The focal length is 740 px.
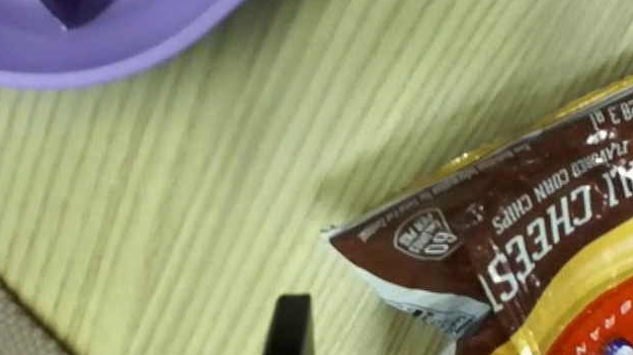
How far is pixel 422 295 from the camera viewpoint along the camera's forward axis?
0.205 m

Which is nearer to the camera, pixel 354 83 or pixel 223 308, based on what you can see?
pixel 354 83

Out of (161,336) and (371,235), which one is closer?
(371,235)

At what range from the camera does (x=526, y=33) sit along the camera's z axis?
20.5 cm

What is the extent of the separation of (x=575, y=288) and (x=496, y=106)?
57mm

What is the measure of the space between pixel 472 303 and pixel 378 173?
0.047 meters

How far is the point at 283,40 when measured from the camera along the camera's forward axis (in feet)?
0.676

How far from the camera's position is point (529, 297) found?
188mm

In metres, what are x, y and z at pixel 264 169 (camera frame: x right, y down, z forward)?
(-0.015, -0.002, 0.218)

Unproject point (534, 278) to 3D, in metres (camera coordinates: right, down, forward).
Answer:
(0.057, 0.026, 0.188)

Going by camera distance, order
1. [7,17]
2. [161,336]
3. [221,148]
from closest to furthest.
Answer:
[7,17], [221,148], [161,336]

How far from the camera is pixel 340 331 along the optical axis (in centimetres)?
23.7

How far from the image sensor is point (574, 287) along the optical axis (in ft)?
0.631

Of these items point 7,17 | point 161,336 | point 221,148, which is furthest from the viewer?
point 161,336

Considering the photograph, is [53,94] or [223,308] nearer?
[53,94]

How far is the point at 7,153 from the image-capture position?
0.217 metres

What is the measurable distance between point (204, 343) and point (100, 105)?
8.1cm

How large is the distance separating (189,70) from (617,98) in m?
0.116

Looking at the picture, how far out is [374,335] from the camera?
0.779 ft

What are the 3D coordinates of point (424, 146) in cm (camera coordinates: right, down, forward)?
(3.2, -0.9, 21.6)

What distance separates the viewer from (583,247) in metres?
0.192

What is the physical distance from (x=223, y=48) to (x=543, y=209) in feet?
0.315

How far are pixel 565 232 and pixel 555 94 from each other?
43mm
